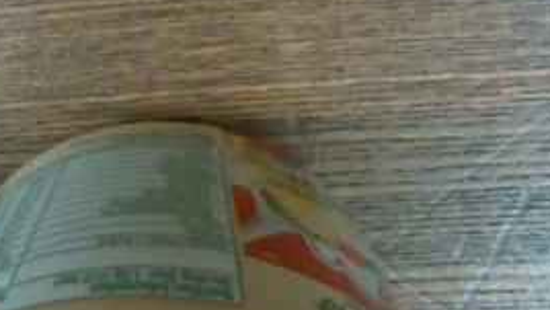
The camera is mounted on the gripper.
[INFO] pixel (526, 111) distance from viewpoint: 107 millimetres
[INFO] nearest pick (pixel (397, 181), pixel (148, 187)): pixel (148, 187)
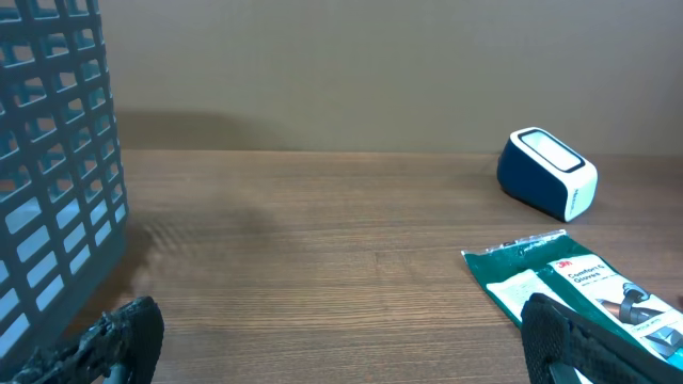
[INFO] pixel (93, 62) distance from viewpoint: 285 millimetres
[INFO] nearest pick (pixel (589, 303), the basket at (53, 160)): the basket at (53, 160)
